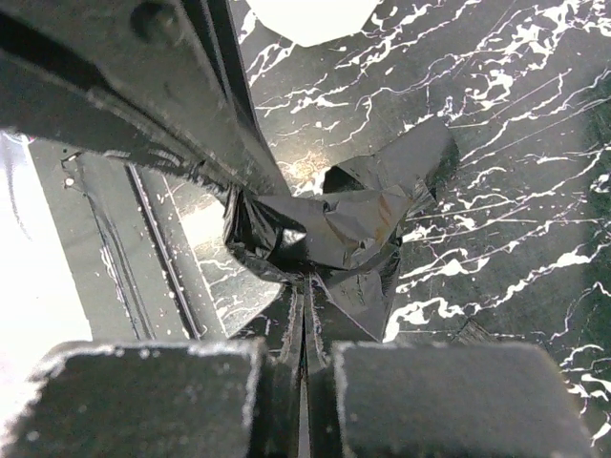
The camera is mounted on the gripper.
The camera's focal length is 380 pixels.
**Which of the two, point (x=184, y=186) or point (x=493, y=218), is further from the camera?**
point (x=184, y=186)

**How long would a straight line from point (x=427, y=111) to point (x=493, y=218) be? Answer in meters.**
0.131

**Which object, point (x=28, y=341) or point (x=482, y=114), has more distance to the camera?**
point (x=28, y=341)

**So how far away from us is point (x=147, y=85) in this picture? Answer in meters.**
0.072

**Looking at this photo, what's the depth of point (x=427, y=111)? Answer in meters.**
0.396

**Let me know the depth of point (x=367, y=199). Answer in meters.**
0.160

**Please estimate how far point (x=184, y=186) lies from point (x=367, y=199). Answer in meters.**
0.340

